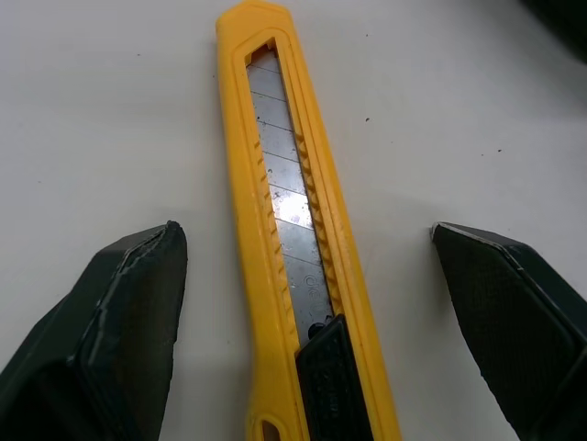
Between pixel column 338, row 60 and the knife at column 292, row 258, which is further from where the shot was taken? pixel column 338, row 60
If you stretched a string from pixel column 415, row 167 straight to pixel column 324, row 207, how long would it be in centimeters? No need to be exact. ~3 cm
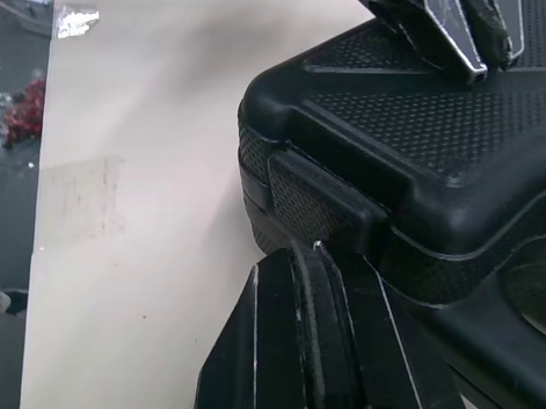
Between the latch at column 324, row 204 and pixel column 169, row 100, which is further from where the shot was taken? pixel column 169, row 100
If you stretched a string from the latch at column 324, row 204 straight to pixel column 449, row 13, how long would it be in centimeters? No need to be exact. ~5 cm
